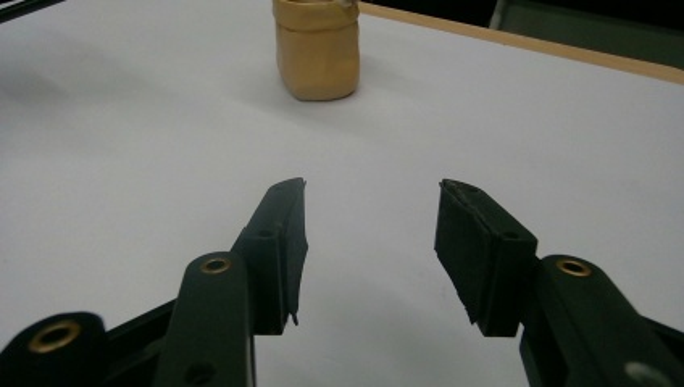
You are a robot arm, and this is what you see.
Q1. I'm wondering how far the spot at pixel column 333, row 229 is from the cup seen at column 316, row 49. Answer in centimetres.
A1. About 14.7 cm.

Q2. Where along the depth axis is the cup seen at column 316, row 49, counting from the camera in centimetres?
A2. About 26.9 cm.

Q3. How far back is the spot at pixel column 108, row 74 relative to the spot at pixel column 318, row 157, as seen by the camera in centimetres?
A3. About 8.2 cm.

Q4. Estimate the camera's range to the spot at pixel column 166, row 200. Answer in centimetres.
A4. About 22.3 cm.

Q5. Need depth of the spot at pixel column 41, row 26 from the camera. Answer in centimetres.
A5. About 40.8 cm.

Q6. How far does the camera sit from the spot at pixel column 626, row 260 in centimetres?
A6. About 19.1 cm.

